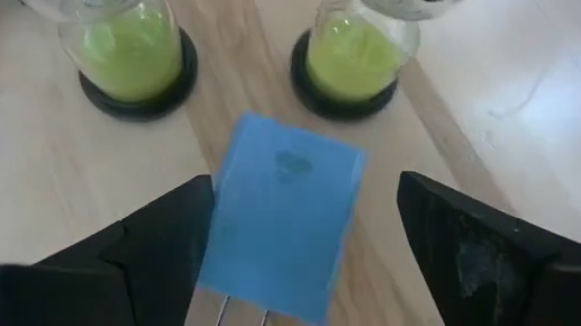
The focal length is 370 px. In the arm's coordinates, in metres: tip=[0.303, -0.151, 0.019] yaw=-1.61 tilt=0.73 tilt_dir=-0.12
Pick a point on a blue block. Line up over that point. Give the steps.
Blue block: pixel (280, 207)
Going straight down, the gripper lands at: (298, 207)
Offset right in the image ≈ -0.009 m
Offset up in the image ≈ -0.002 m
Image right, in the arm's axes = (cos(yaw), sin(yaw)) = (cos(-1.61), sin(-1.61)) = (-0.039, -0.999)
Image up, in the arm's axes = (-sin(yaw), cos(yaw)) = (0.999, -0.039)
Move = offset right × image right + offset up × image up = -0.009 × (-0.039, -0.999) + (-0.002) × (0.999, -0.039) = (-0.002, 0.009) m
New position = tip + move = (0.303, -0.151) + (-0.002, 0.009) = (0.301, -0.142) m
Length of the move = √((-0.002)² + 0.009²) = 0.009 m
Lined up before the move (within 0.02 m)? 0.009 < 0.02, so yes
